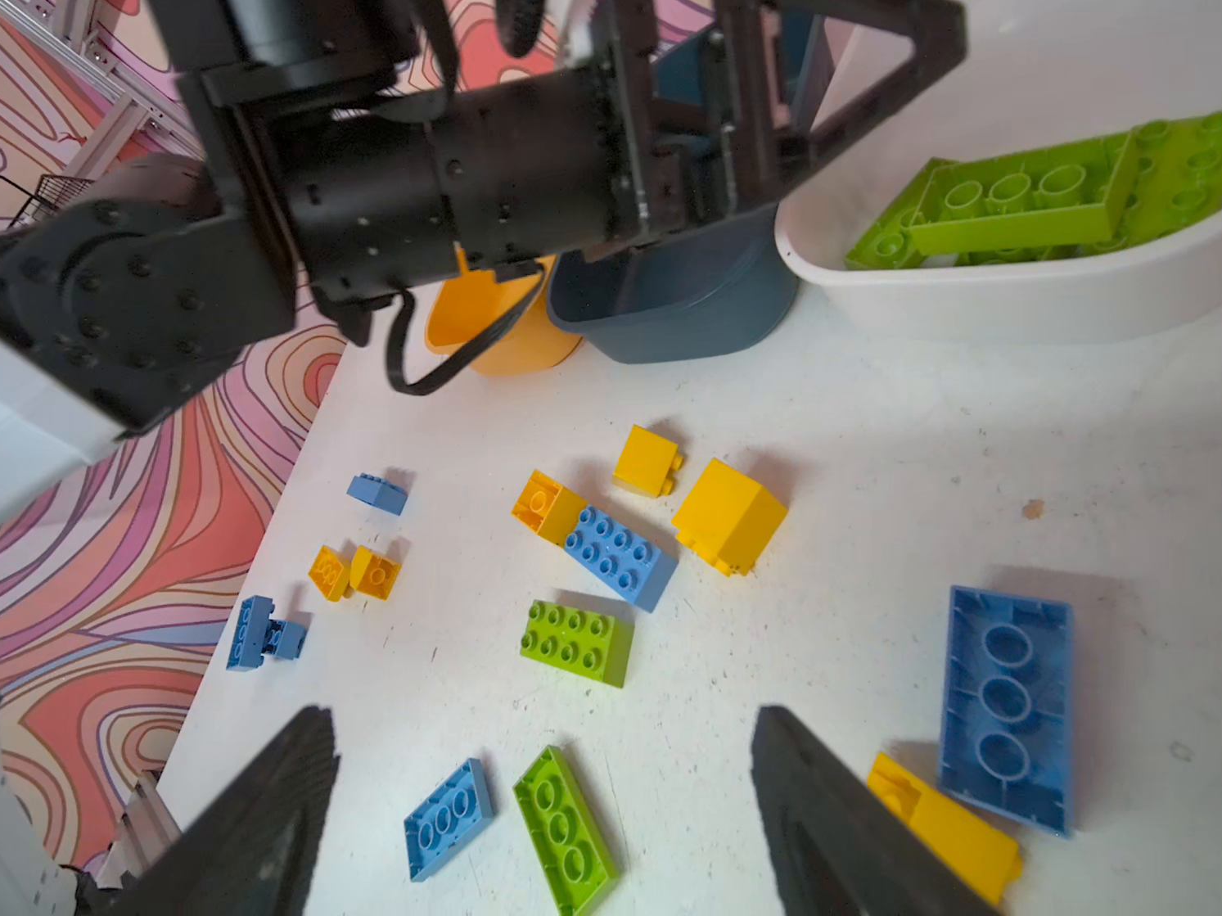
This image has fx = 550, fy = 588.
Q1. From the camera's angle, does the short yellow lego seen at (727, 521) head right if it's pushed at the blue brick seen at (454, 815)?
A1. no

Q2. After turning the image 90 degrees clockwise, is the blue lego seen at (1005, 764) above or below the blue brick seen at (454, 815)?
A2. below

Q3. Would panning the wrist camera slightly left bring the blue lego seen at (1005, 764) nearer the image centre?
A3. no

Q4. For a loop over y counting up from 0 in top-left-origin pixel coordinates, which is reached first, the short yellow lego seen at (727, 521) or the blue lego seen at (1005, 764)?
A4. the short yellow lego

